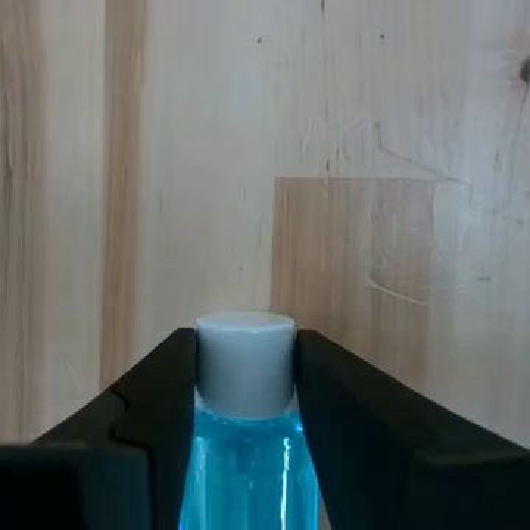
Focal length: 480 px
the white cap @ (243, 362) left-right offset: 0.2 centimeters to the left
